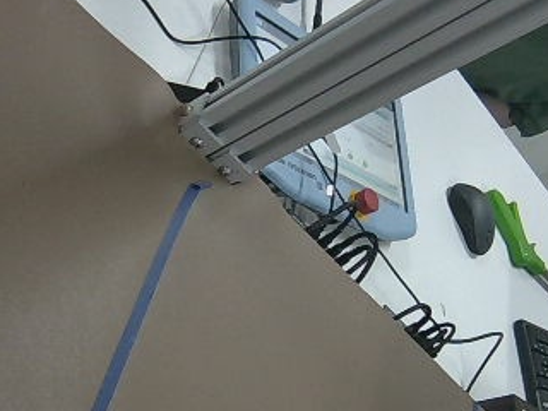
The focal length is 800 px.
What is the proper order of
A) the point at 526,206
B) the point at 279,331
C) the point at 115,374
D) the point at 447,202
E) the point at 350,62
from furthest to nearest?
the point at 526,206 > the point at 447,202 > the point at 279,331 > the point at 350,62 > the point at 115,374

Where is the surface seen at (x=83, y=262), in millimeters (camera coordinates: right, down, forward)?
(-118, 35, 488)

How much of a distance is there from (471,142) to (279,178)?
575 mm

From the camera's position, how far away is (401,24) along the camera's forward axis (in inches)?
19.42

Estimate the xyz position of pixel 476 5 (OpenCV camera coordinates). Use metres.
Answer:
(0.117, -0.114, 0.477)

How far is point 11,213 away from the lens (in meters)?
0.462

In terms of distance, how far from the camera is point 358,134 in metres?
0.967

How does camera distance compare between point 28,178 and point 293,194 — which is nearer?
point 28,178

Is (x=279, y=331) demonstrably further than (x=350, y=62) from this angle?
Yes

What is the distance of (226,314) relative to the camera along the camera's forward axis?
57.1 cm

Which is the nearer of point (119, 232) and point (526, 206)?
point (119, 232)

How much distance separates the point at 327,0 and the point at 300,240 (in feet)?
1.690

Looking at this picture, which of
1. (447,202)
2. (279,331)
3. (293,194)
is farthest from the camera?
(447,202)

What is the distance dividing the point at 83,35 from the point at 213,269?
18.7 cm

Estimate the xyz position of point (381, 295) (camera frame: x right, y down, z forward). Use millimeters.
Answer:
(124, 105, 927)

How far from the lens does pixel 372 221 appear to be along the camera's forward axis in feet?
3.025

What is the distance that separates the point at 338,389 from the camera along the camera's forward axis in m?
0.639

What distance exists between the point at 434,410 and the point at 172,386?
326 mm

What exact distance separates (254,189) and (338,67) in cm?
15.2

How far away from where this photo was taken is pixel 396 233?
95.0cm

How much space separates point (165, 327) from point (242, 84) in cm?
17.7

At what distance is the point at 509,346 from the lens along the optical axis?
3.769ft

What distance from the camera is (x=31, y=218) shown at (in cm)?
47.1
